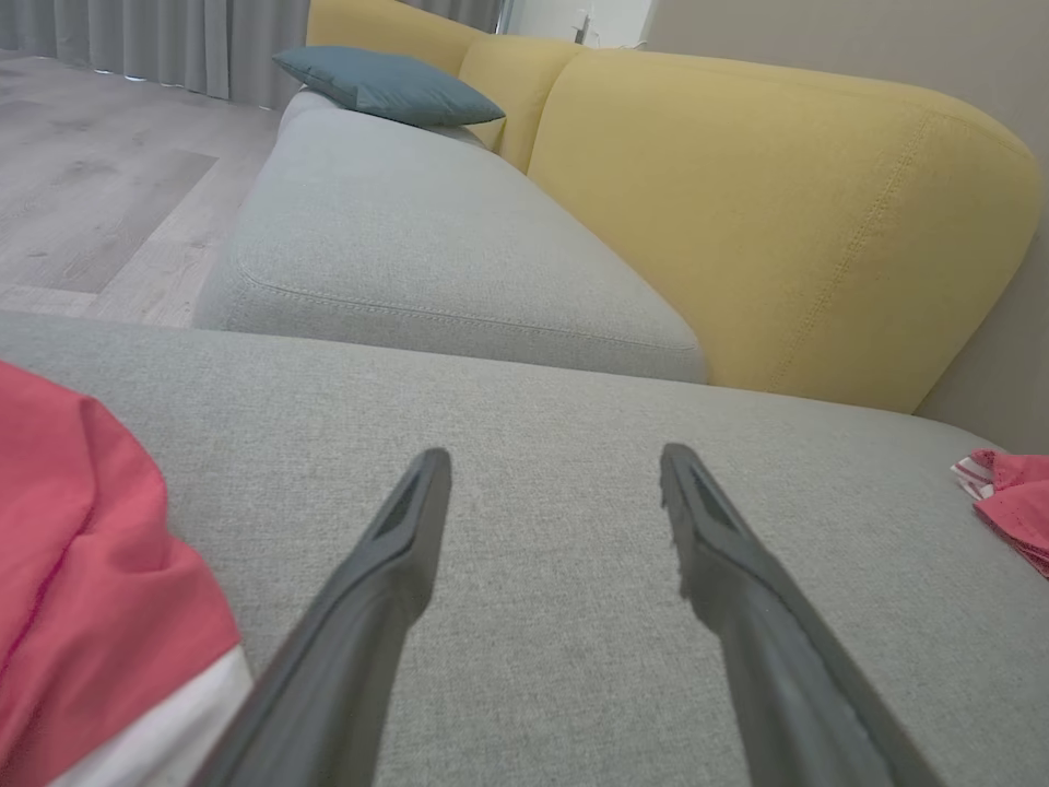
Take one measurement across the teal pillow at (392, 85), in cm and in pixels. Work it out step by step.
Real size ≈ 66.2 cm
Endpoints: (273, 56), (504, 114)
Size in pixels = sqrt((504 - 273)^2 + (114 - 56)^2) = 238 px
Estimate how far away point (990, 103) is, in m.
0.713
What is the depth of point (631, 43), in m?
1.650
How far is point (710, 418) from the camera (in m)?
0.384
